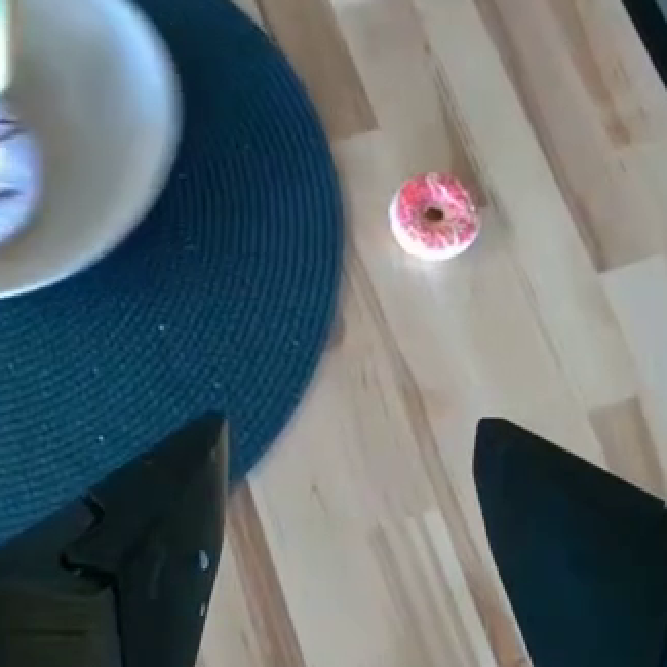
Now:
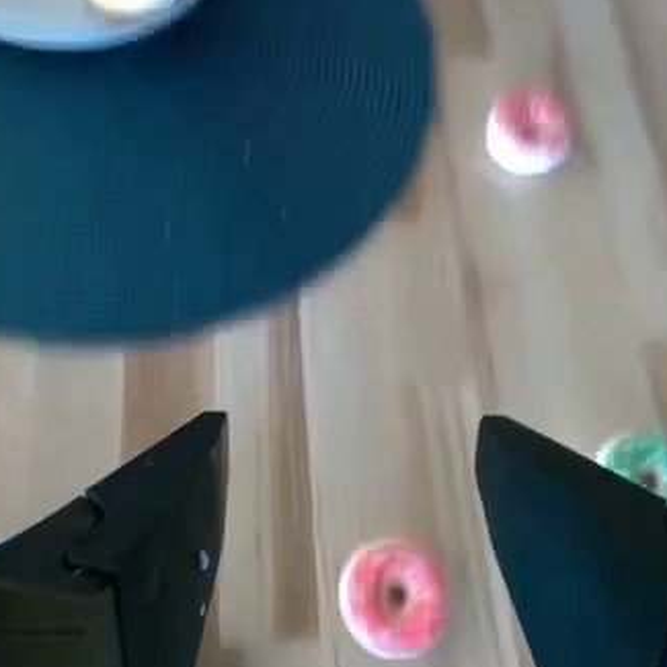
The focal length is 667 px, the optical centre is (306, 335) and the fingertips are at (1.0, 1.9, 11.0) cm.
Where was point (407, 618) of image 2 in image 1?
out of view
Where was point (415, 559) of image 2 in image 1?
out of view
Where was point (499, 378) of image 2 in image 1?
[460, 497]
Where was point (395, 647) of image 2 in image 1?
out of view
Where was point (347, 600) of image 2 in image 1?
out of view
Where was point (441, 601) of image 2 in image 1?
out of view
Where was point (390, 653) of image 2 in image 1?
out of view
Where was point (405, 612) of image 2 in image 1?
out of view
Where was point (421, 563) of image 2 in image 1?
out of view
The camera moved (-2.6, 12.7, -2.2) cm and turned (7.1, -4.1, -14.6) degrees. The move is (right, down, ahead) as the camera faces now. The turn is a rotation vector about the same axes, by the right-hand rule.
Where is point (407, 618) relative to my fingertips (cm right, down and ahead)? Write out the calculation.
Match in image 1: out of view, so can't triangulate
Depth by eye ≈ 29.6 cm
Right of the camera = (x - centre x) · depth / focal length = (407 - 306) · 29.6 / 667 = 4.5 cm
Down from the camera = (y - centre y) · depth / focal length = (618 - 335) · 29.6 / 667 = 12.6 cm
Offset = (right, down, depth) - fingertips = (4.5, 12.6, 29.6) - (1.0, 1.9, 11.0) = (3.5, 10.7, 18.6) cm
Between the fingers? no
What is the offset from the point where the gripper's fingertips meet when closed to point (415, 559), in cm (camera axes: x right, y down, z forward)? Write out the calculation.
Match in image 1: out of view, so can't triangulate
Depth by eye ≈ 30.4 cm
Right of the camera = (x - centre x) · depth / focal length = (415 - 306) · 30.4 / 667 = 5.0 cm
Down from the camera = (y - centre y) · depth / focal length = (559 - 335) · 30.4 / 667 = 10.2 cm
Offset = (right, down, depth) - fingertips = (5.0, 10.2, 30.4) - (1.0, 1.9, 11.0) = (4.0, 8.3, 19.4) cm
Between the fingers? no
